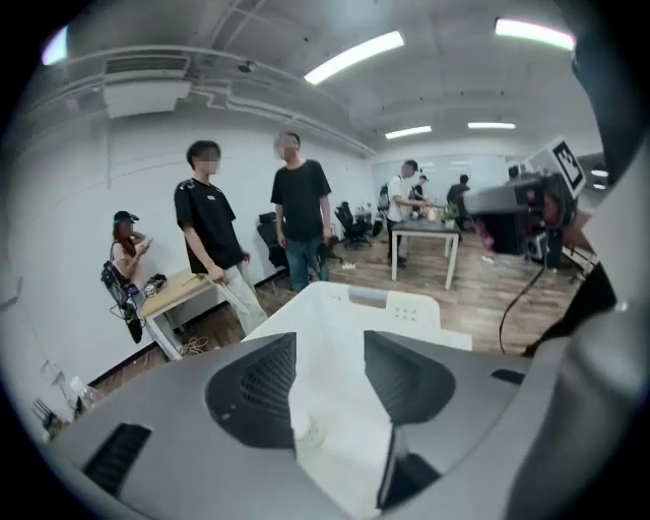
[INFO] foreground pick, the spot at (371, 264) vs the spot at (305, 306): The spot at (305, 306).
[INFO] foreground pick, the spot at (247, 134) vs the spot at (442, 158): The spot at (247, 134).
[INFO] foreground pick, the spot at (264, 298) vs the spot at (460, 298): The spot at (460, 298).
[INFO] Euclidean the spot at (442, 158)–the spot at (371, 264): 4.4 metres.
